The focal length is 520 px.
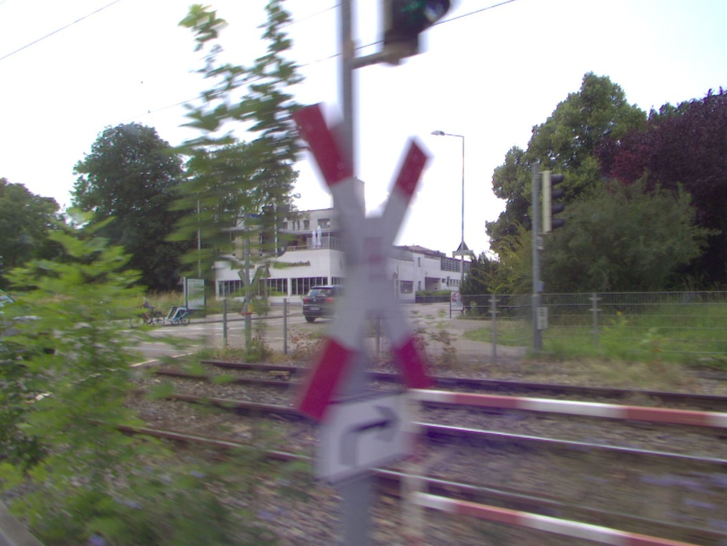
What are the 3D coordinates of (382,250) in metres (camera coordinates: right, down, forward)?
(0.08, -0.09, 2.17)

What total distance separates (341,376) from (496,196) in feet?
114

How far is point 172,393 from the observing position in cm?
791

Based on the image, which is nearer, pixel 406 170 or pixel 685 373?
pixel 406 170

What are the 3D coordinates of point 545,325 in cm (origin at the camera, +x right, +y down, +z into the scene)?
(350, 97, 978)

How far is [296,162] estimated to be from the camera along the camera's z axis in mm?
3003

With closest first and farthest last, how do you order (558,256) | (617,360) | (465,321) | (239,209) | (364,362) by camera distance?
(239,209), (617,360), (364,362), (558,256), (465,321)

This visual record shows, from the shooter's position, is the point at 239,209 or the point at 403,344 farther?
the point at 239,209

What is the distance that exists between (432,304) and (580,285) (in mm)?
7503

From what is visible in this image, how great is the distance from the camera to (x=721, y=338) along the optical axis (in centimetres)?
1026

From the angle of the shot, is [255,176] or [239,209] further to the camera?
[255,176]

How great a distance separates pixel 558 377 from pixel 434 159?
276 inches

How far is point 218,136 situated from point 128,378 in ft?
6.14

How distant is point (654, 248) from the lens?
1298 centimetres

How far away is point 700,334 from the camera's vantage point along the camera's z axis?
1137 centimetres

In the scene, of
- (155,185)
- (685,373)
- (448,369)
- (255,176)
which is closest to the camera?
(255,176)

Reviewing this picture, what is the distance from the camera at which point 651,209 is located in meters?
13.7

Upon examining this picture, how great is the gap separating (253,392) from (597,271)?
9962 mm

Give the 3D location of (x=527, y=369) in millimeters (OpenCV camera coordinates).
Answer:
(2868, 1617, 8898)

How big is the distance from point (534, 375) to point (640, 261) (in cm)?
856

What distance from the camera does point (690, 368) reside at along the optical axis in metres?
8.19

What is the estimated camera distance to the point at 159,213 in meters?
52.3

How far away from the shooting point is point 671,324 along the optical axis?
1201 centimetres
